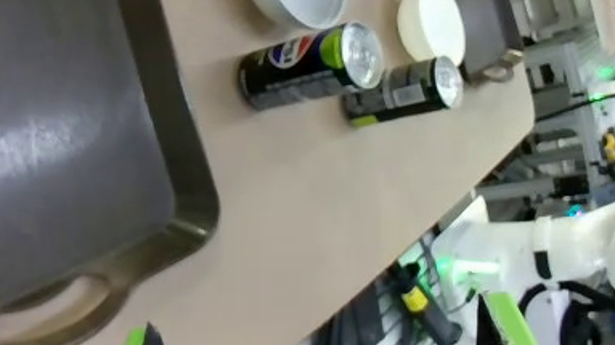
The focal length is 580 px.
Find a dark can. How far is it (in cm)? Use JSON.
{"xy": [339, 60], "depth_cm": 43.6}
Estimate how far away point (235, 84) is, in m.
0.526
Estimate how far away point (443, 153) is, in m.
0.855
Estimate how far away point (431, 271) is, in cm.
101.9
